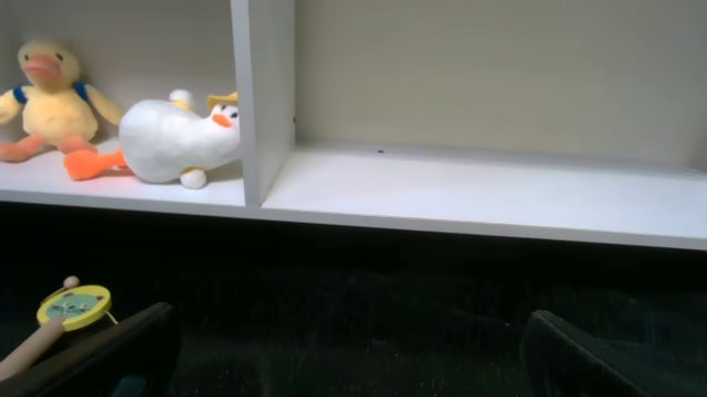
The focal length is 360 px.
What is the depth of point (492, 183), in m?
0.39
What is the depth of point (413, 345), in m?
0.30
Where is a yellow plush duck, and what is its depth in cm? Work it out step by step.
Location: (60, 121)
Endpoints: (61, 46), (61, 150)
Size in pixels = 150 − 46 = 104 px
True size ≈ 11.3 cm
Depth = focal length × true size ÷ size in pixels = 360 × 11.3 ÷ 104 = 39.1 cm
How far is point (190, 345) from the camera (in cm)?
29.4
